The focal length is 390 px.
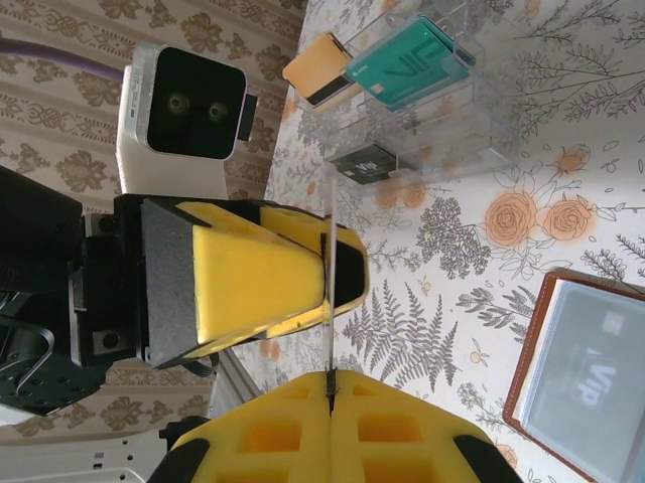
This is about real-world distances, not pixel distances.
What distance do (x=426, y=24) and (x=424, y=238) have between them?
0.172 meters

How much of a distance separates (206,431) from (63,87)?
715 mm

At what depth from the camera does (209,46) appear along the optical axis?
0.693 meters

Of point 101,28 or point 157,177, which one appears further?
point 101,28

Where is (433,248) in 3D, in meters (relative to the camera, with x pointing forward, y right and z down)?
(0.341, 0.094, 0.006)

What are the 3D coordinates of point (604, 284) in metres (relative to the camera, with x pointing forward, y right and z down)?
(0.218, 0.156, 0.024)

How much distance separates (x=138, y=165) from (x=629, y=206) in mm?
256

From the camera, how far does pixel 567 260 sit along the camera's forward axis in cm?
24.3

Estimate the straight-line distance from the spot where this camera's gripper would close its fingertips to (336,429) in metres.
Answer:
0.029

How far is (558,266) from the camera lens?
0.247 meters

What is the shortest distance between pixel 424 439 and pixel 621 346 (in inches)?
7.76

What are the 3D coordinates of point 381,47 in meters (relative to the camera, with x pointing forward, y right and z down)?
(0.285, 0.041, -0.141)

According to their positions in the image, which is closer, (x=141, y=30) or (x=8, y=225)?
(x=8, y=225)

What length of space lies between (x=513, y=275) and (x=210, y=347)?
0.744 ft

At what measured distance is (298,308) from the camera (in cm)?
11.3

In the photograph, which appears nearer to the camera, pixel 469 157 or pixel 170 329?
pixel 170 329

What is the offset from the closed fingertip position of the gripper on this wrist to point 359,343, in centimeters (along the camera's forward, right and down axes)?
(31.5, 3.4, 7.1)

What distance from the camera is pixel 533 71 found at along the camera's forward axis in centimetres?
28.5

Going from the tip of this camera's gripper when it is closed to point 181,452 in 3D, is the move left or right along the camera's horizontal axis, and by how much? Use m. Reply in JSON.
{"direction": "left", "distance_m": 0.023}

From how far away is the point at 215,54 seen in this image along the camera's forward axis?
699 mm

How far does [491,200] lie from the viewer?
0.299 m

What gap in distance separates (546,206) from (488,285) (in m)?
0.068

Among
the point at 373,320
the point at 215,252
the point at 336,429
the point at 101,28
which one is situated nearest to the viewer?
the point at 336,429

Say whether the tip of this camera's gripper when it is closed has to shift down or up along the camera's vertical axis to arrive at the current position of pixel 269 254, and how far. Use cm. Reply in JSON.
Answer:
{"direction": "up", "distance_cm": 3.2}

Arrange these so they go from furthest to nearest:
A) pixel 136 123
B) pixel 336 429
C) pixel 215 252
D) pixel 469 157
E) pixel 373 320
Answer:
pixel 373 320
pixel 469 157
pixel 136 123
pixel 215 252
pixel 336 429

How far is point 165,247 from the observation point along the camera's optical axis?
0.410 ft

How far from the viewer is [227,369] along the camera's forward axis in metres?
0.724
